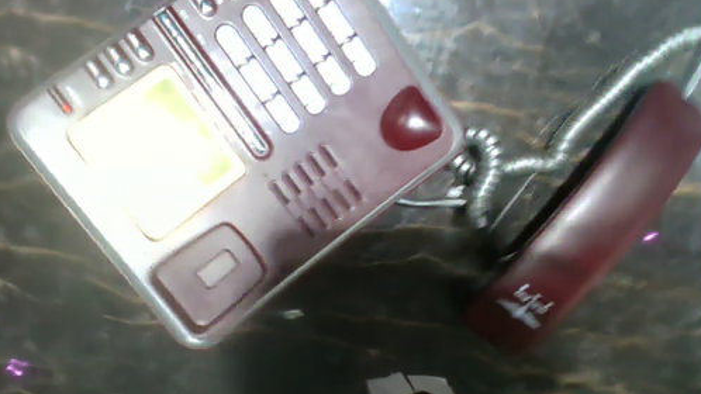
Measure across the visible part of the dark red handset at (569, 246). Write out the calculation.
Physical size ≈ 18.4 cm
Edges: (488, 340), (693, 106)
Apparent size = √((693 − 488)² + (340 − 106)²) = 311 px
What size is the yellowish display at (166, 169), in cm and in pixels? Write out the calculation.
Physical size ≈ 7.5 cm
Edges: (114, 97), (197, 210)
Apparent size = √((197 − 114)² + (210 − 97)²) = 140 px
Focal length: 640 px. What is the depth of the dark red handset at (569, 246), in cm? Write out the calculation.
Depth = focal length × physical size ÷ apparent size = 640 × 18.4 ÷ 311 = 37.9 cm
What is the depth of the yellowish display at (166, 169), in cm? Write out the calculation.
Depth = focal length × physical size ÷ apparent size = 640 × 7.5 ÷ 140 = 34.3 cm
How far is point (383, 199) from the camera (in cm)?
37.6
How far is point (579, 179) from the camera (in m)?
0.40
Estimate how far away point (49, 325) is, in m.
0.44
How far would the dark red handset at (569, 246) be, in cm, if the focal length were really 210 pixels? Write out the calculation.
Depth = focal length × physical size ÷ apparent size = 210 × 18.4 ÷ 311 = 12.4 cm
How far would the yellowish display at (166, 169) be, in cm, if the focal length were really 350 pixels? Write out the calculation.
Depth = focal length × physical size ÷ apparent size = 350 × 7.5 ÷ 140 = 18.8 cm
